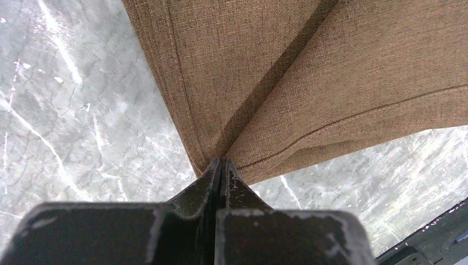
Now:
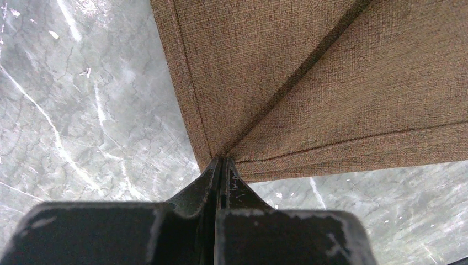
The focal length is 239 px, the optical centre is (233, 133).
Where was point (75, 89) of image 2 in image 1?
[76, 121]
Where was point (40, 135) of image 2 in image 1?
[44, 164]
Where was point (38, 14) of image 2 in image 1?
[46, 65]
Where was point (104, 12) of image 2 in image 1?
[100, 59]
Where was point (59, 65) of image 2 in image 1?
[63, 104]
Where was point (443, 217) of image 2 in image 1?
[393, 196]
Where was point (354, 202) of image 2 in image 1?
[320, 192]
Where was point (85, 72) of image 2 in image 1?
[85, 106]
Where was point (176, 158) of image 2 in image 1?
[166, 171]
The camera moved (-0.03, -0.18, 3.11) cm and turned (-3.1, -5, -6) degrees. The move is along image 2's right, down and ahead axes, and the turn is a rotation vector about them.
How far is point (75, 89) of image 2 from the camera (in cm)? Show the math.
Same point in image 1: (76, 121)
Lens distortion: small
Corrected for the turn = (76, 121) rotated by (3.1, 5, 6) degrees = (106, 94)
Disparity in x = 106 - 75 = 31 px
Pixels from centre = 106 - 233 = -127 px
Depth = (focal length · move right - pixels from centre · move ahead) / disparity = (239 · (-0.03) - (-127) · 3.11) / 31 = (-7.17 - (-394.97)) / 31 = 387.8 / 31 = 12.5 cm
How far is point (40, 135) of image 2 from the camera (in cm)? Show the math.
Same point in image 1: (44, 164)
Lens distortion: small
Corrected for the turn = (44, 164) rotated by (3.1, 5, 6) degrees = (75, 132)
Disparity in x = 75 - 40 = 35 px
Pixels from centre = 75 - 233 = -158 px
Depth = (focal length · move right - pixels from centre · move ahead) / disparity = (239 · (-0.03) - (-158) · 3.11) / 35 = (-7.17 - (-491.38)) / 35 = 484.21 / 35 = 13.8 cm
